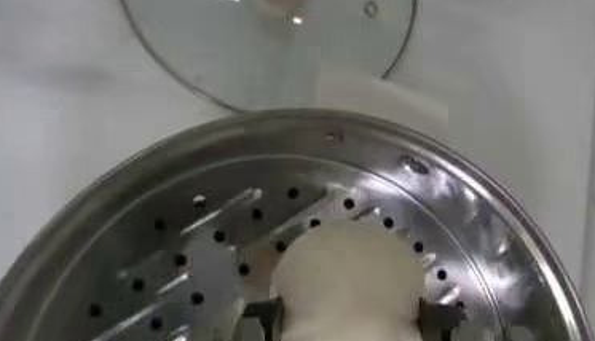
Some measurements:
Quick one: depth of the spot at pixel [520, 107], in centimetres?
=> 52.3 centimetres
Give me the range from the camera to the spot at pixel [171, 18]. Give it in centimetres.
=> 46.1 centimetres
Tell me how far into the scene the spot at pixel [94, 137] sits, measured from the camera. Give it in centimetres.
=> 42.8 centimetres
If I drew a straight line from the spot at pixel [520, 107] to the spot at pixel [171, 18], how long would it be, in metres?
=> 0.348 metres
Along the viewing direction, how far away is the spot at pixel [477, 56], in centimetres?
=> 52.2 centimetres
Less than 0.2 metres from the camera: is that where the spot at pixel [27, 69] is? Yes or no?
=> no
